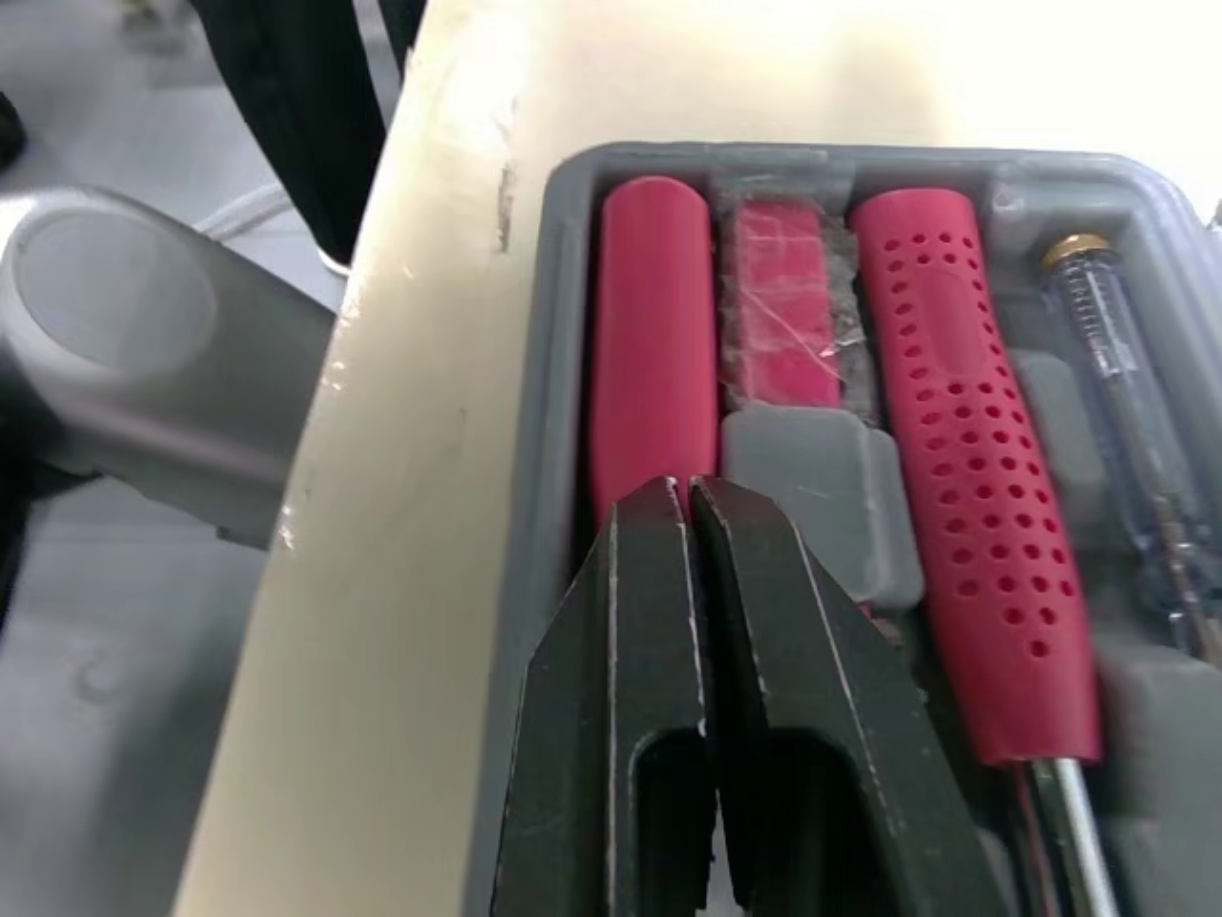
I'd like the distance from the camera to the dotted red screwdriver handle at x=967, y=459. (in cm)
Roughly 10.8 cm
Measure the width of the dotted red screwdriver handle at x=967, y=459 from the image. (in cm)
Roughly 2.0 cm
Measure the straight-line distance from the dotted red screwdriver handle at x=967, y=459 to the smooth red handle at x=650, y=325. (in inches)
Roughly 2.1 in
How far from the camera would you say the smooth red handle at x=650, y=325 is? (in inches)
Roughly 4.8 in
